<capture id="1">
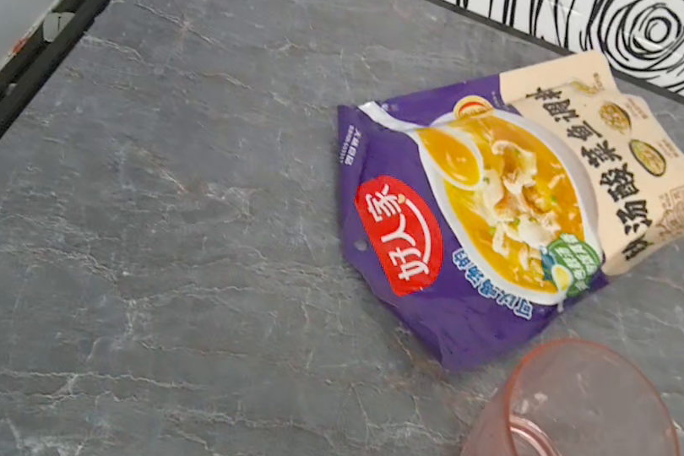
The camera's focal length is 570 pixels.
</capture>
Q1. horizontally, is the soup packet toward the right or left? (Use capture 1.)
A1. right

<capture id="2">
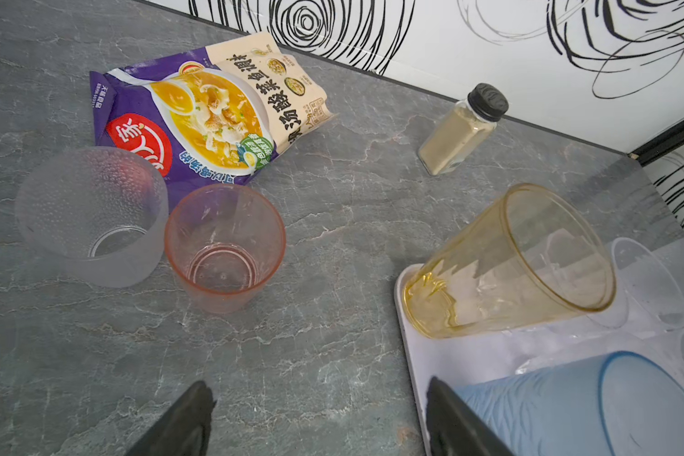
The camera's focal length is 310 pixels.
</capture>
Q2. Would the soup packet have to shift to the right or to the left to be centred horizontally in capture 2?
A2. right

